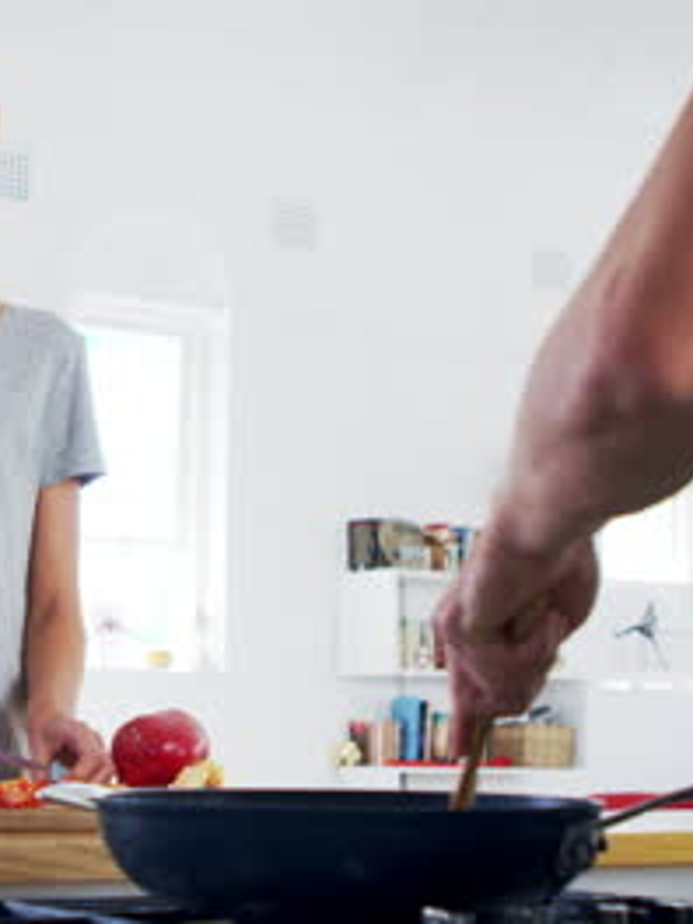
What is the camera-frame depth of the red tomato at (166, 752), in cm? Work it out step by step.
Opposite edges: (109, 748), (210, 747)
Actual size parallel to the image plane: about 11.1 cm
Size in pixels = sqrt((210 - 109)^2 + (748 - 747)^2) = 101 px
Focal length: about 1950 px
Depth = focal length * actual size / size in pixels = 1950 * 11.1 / 101 = 214.3 cm
